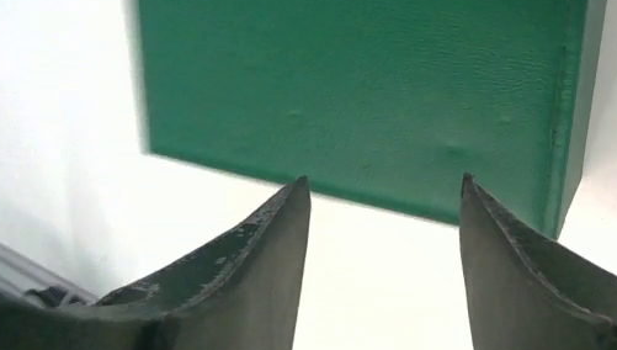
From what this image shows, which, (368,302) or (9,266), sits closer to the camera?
(368,302)

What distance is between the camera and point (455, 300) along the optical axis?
336 millimetres

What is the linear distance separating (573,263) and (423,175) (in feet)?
0.44

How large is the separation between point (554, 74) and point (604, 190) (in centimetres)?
11.8

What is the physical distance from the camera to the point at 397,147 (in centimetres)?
22.0

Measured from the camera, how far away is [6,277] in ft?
2.13

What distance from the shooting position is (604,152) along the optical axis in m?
0.26

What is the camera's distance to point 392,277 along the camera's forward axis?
358 millimetres

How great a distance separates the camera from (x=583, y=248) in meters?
0.28

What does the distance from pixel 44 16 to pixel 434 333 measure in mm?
409

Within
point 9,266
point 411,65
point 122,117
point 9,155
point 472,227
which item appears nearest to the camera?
point 472,227

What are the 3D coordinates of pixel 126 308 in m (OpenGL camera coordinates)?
(-0.022, -0.016, -0.071)

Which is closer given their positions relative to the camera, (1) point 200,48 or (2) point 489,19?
(2) point 489,19

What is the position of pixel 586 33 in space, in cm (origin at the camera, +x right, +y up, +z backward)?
(10.1, 5.1, -17.7)

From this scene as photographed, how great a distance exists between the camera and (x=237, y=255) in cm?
9.6

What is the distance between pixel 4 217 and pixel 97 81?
246mm

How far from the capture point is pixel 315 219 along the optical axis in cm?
38.0

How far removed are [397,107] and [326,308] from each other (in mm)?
225

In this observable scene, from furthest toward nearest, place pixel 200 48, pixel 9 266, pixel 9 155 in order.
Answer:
pixel 9 266, pixel 9 155, pixel 200 48

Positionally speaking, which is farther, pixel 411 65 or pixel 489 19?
pixel 411 65

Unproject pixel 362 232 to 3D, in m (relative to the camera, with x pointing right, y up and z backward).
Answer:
(0.038, -0.038, -0.360)

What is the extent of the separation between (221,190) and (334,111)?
0.21 m

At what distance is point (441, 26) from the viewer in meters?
0.19
